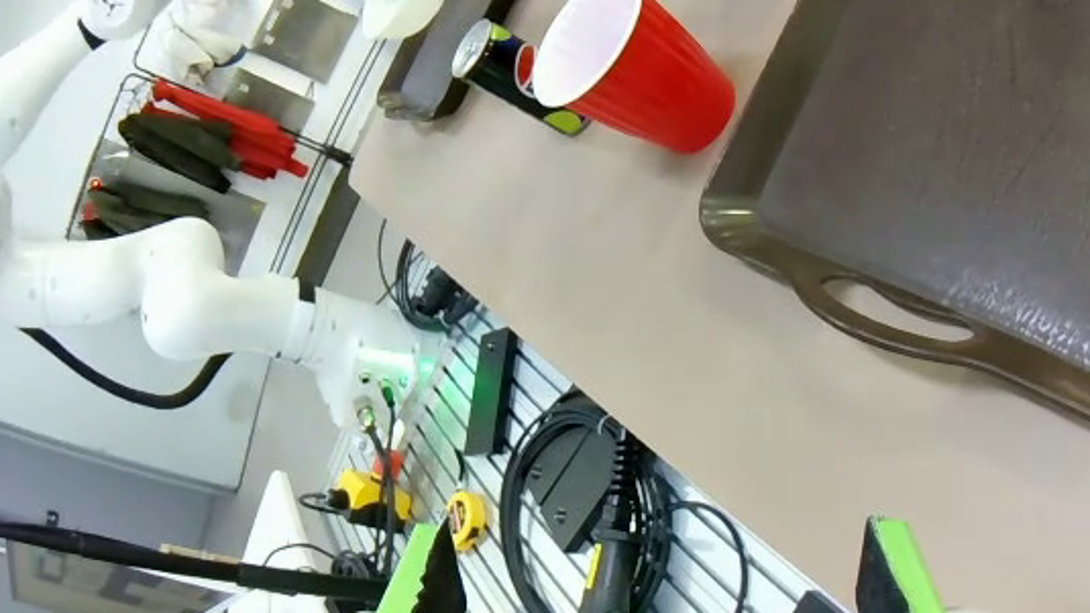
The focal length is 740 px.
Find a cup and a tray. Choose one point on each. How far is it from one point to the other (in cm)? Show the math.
Cup: pixel (620, 60), depth ≈ 39.6 cm
Tray: pixel (1003, 131), depth ≈ 31.9 cm
Offset in the image plane ≈ 19.5 cm
Depth offset = 39.6 - 31.9 = 7.7 cm
Total distance = sqrt(offset in the image plane^2 + depth offset^2) = sqrt(19.5^2 + 7.7^2) = 21.0 cm
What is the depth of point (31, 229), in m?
3.102
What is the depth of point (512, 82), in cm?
55.3
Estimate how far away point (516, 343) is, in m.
0.858
